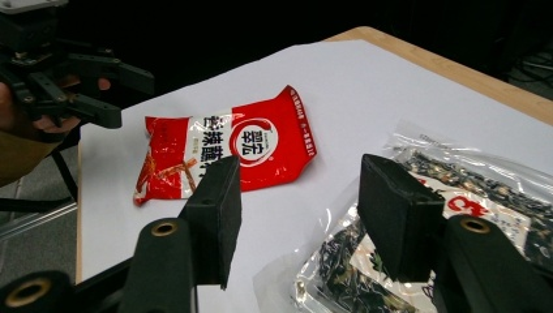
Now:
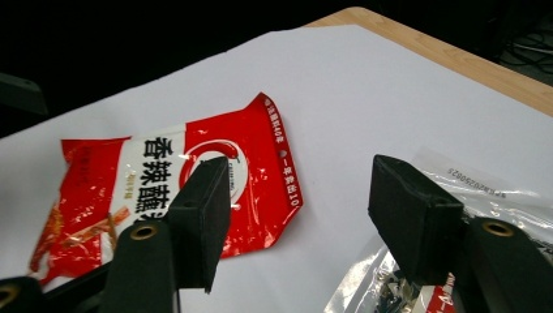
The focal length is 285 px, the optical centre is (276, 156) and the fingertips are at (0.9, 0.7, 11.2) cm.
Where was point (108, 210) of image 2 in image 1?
[183, 159]
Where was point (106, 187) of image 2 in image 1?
[180, 145]
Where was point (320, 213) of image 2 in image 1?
[328, 162]
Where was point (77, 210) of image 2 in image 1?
[163, 157]
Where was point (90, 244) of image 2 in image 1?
[173, 177]
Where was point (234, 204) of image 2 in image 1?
[268, 157]
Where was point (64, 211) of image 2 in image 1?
[155, 157]
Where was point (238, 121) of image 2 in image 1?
[270, 106]
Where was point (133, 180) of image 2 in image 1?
[197, 142]
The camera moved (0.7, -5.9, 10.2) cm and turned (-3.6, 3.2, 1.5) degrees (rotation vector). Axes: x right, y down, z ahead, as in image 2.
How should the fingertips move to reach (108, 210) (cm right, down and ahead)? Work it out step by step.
Same point in image 1: (183, 159)
Lens distortion: small
Corrected for the turn = (183, 159) rotated by (3.6, -3.2, -1.5) degrees = (165, 144)
Disparity in y = 144 − 210 = -66 px
Pixels from centre = 144 − 156 = -12 px
Depth = (focal length × move down − pixels from centre × move ahead) ÷ disparity = (285 × (-5.9) − (-12) × 10.2) ÷ (-66) = (-1681.5 − (-122.4)) ÷ (-66) = -1559.1 ÷ (-66) = 23.6 cm
Right of the camera = (x − centre x) × depth ÷ focal length = (108 − 276) × 23.6 ÷ 285 = -13.9 cm
Down from the camera = (y − centre y) × depth ÷ focal length = (210 − 156) × 23.6 ÷ 285 = 4.5 cm
From the fingertips = (right, down, depth) − fingertips = (-13.9, 4.5, 23.6) − (0.9, 0.7, 11.2) = (-14.8, 3.8, 12.4) cm
Between the fingers? no
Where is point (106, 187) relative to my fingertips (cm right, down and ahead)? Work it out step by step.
Same point in image 1: (180, 145)
Lens distortion: small
Corrected for the turn = (180, 145) rotated by (3.6, -3.2, -1.5) degrees = (161, 129)
Disparity in y = 129 − 187 = -58 px
Pixels from centre = 129 − 156 = -27 px
Depth = (focal length × move down − pixels from centre × move ahead) ÷ disparity = (285 × (-5.9) − (-27) × 10.2) ÷ (-58) = (-1681.5 − (-275.4)) ÷ (-58) = -1406.1 ÷ (-58) = 24.2 cm
Right of the camera = (x − centre x) × depth ÷ focal length = (106 − 276) × 24.2 ÷ 285 = -14.4 cm
Down from the camera = (y − centre y) × depth ÷ focal length = (187 − 156) × 24.2 ÷ 285 = 2.6 cm
From the fingertips = (right, down, depth) − fingertips = (-14.4, 2.6, 24.2) − (0.9, 0.7, 11.2) = (-15.3, 1.9, 13.0) cm
Between the fingers? no
